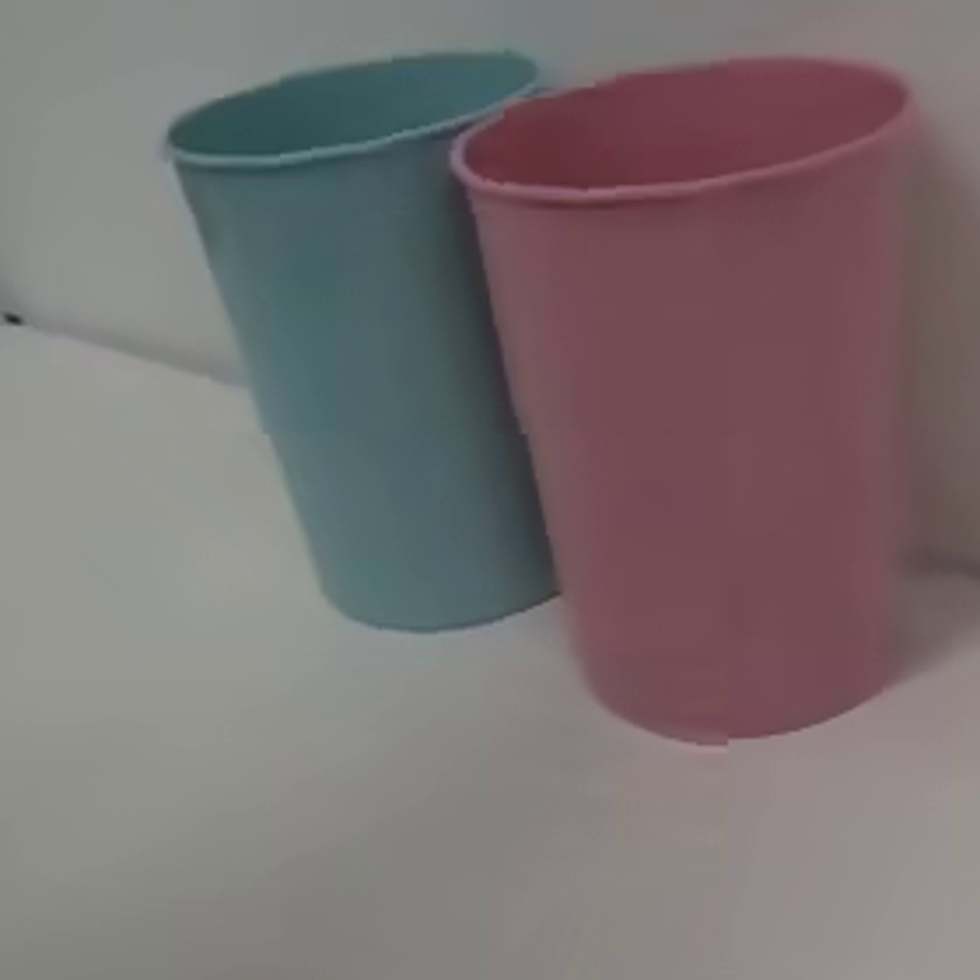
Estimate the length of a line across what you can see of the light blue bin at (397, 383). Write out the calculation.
Physical size ~ 26.1 cm
Edge pixels: (354, 64), (365, 624)
Size in the image = sqrt((365 - 354)**2 + (624 - 64)**2) = 560 px
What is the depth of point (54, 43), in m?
0.862
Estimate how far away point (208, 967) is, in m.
0.483
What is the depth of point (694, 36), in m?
0.566
